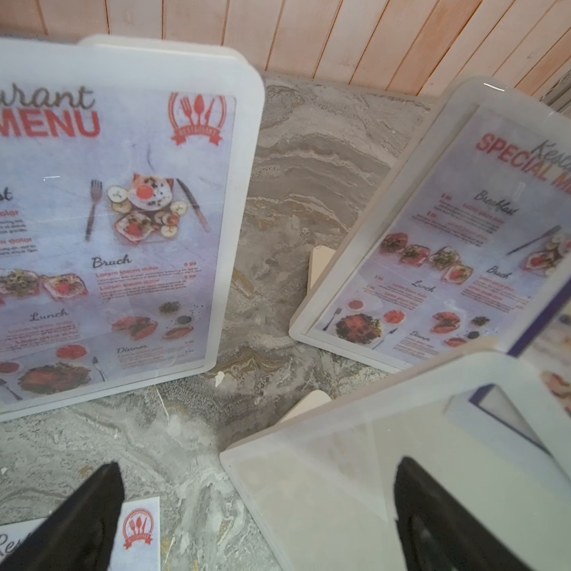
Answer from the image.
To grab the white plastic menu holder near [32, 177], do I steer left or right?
Left
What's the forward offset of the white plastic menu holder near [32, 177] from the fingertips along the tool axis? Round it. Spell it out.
Five centimetres
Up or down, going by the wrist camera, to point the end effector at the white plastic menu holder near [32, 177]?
Up
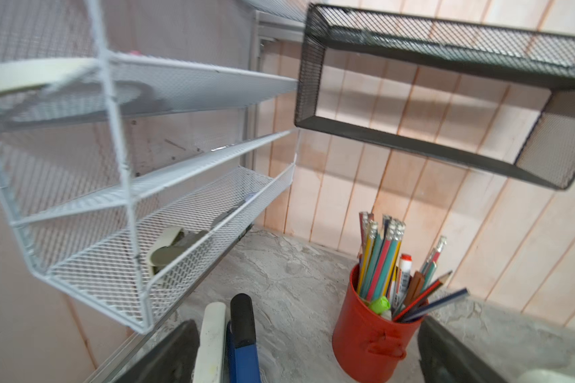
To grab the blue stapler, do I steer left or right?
Left
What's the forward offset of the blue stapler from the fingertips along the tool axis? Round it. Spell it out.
Ten centimetres
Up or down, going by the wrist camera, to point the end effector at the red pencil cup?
Down
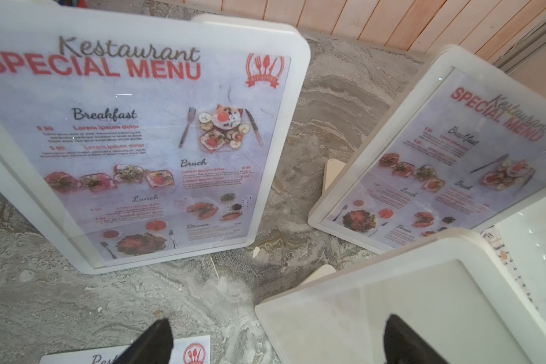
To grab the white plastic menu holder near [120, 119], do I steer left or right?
Left
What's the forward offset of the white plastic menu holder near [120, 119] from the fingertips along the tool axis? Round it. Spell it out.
Seven centimetres
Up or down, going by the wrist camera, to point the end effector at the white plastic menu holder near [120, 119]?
Up
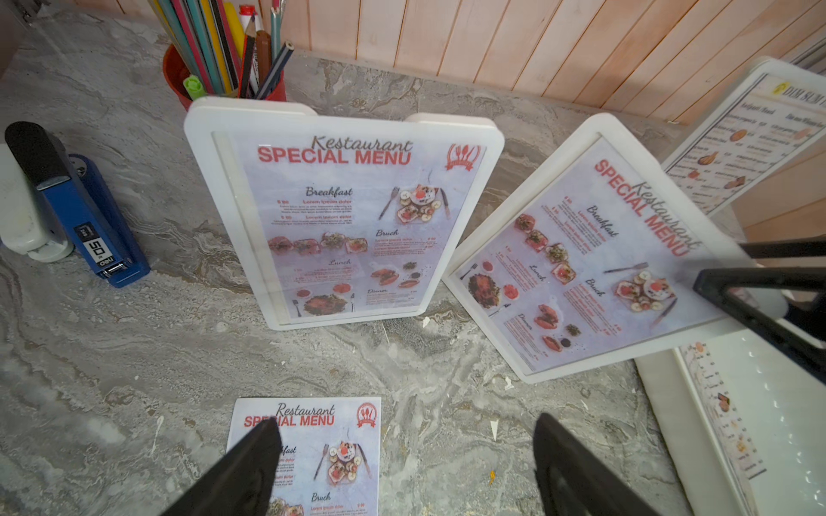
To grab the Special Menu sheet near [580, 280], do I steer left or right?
Right
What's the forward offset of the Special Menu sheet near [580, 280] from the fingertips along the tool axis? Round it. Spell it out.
Fifteen centimetres
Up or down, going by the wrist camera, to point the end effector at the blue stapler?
Up
